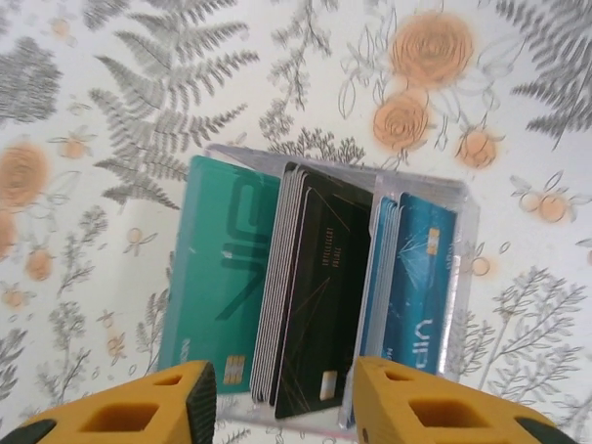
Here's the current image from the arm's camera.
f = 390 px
**So is the black card at 323,302 left of the fingers, or right of them?**
To grasp the black card at 323,302, the jaws have to slide right.

**If the gripper moves 96 millimetres in the direction it points, is it still short of the black card at 323,302, or not? (Y/N)**
N

